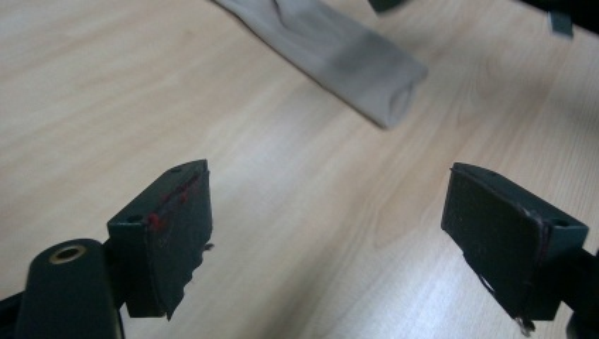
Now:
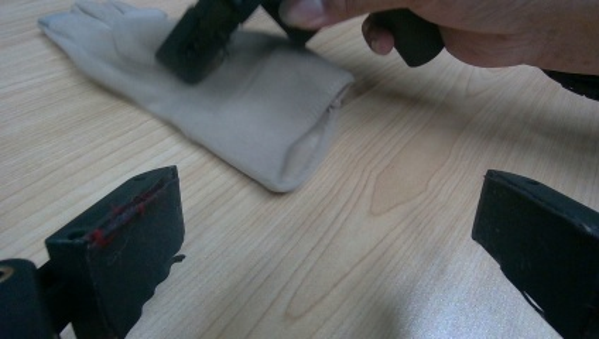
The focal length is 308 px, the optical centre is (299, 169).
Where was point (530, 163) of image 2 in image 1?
hidden
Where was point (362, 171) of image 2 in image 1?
[368, 206]
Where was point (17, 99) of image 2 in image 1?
[59, 134]
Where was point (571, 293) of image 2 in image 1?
on the gripper
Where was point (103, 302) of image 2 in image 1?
on the gripper
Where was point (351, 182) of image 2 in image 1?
[359, 218]
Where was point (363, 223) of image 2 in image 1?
[369, 256]
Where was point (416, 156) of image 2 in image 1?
[412, 190]
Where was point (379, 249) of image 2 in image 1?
[381, 278]
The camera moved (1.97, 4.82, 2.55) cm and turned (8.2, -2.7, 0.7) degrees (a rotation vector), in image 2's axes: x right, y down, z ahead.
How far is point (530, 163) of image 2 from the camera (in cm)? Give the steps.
In image 1: hidden, so can't triangulate
Estimated depth ≈ 17.0 cm
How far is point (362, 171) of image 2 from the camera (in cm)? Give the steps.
In image 1: (368, 206)
Lens distortion: small
With the camera's turn undone = (368, 206) rotated by (-8.2, 2.7, -0.7) degrees = (386, 252)
Disparity in y = 252 − 171 = 81 px
Pixels from centre = 252 − 169 = 83 px
Depth = (focal length × move down − pixels from centre × move ahead) ÷ disparity = (308 × 4.82 − 83 × 2.55) ÷ 81 = (1484.56 − 211.65) ÷ 81 = 1272.91 ÷ 81 = 15.7 cm
